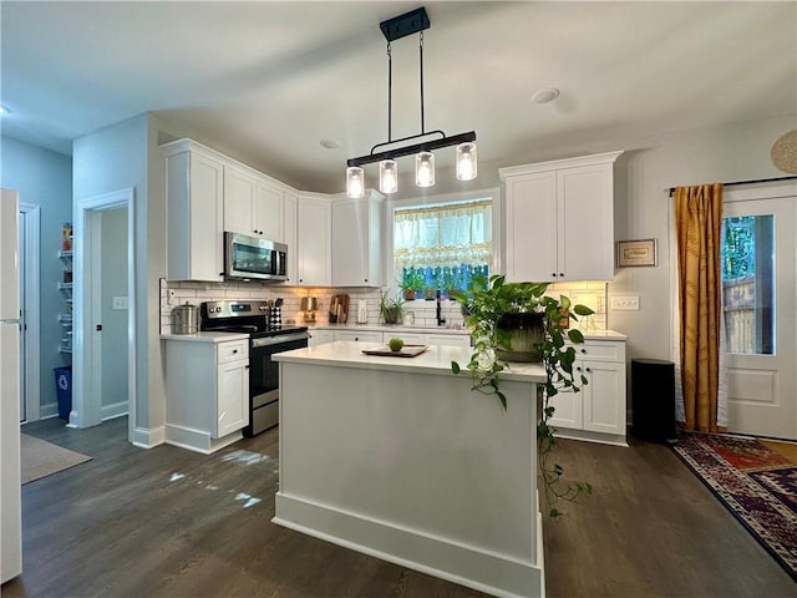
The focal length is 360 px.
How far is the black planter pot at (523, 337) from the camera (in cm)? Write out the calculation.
Opposite edges: (520, 312), (520, 362)
True size ≈ 21.2 cm
Size in the image = 362 − 312 = 50 px
Depth = focal length × true size / size in the image = 360 × 21.2 / 50 = 152.6 cm
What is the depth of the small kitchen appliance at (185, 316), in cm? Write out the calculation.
Opposite edges: (185, 302), (185, 334)
True size ≈ 27.6 cm
Size in the image = 334 − 302 = 32 px
Depth = focal length × true size / size in the image = 360 × 27.6 / 32 = 310.5 cm
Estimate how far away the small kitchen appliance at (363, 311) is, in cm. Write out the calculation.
Opposite edges: (362, 299), (362, 324)
True size ≈ 30.1 cm
Size in the image = 324 − 299 = 25 px
Depth = focal length × true size / size in the image = 360 × 30.1 / 25 = 433.4 cm
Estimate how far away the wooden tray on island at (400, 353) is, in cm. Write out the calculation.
Opposite edges: (361, 351), (426, 351)
True size ≈ 33.8 cm
Size in the image = 426 − 361 = 65 px
Depth = focal length × true size / size in the image = 360 × 33.8 / 65 = 187.2 cm
